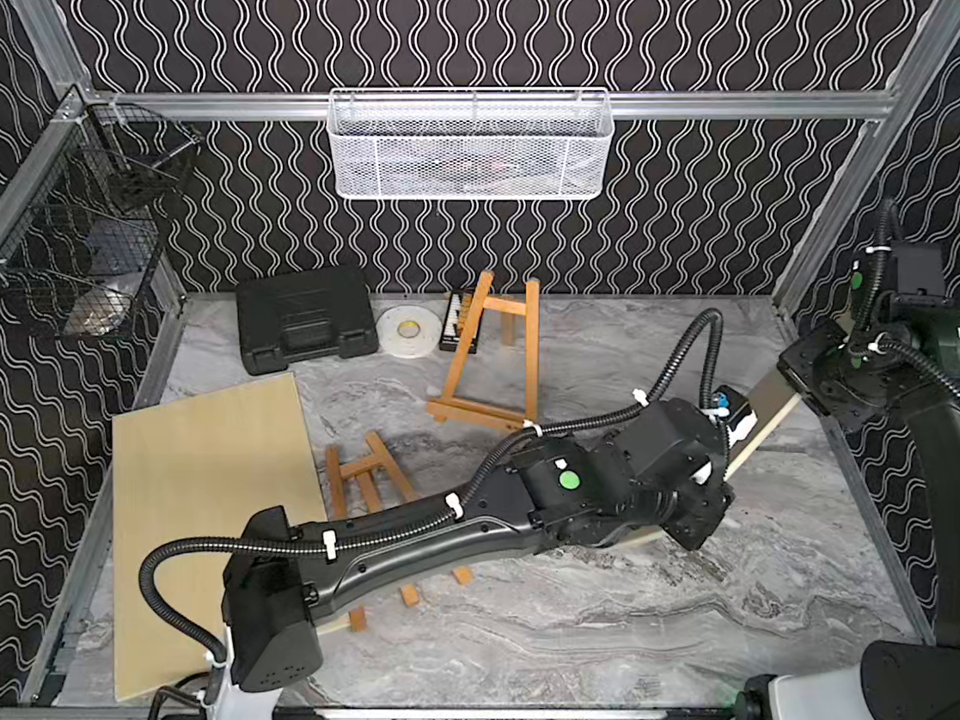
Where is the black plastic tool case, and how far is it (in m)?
(283, 320), 1.120 m
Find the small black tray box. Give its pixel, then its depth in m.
(447, 341), 1.143 m
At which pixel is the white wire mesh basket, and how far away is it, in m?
(503, 137), 0.611 m
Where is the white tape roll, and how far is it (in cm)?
(404, 331), 117.9 cm
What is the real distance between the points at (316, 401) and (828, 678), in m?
0.79
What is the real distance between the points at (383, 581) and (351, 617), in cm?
44.6
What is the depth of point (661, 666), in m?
0.83
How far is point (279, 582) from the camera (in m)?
0.50
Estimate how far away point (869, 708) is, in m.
0.48
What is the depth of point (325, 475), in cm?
98.5
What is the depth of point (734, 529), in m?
0.94
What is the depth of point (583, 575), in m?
0.90
